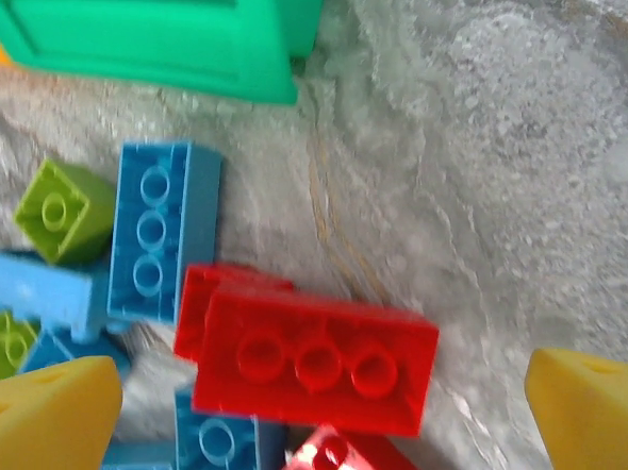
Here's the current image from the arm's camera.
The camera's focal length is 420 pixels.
Horizontally speaking, is the blue lego at pixel (169, 182) between the blue brick at pixel (53, 348) and the left edge of the image?
no

Which way does the blue brick at pixel (53, 348) slide in the picture if it's pulled toward the blue lego at pixel (169, 182), right or left?
right

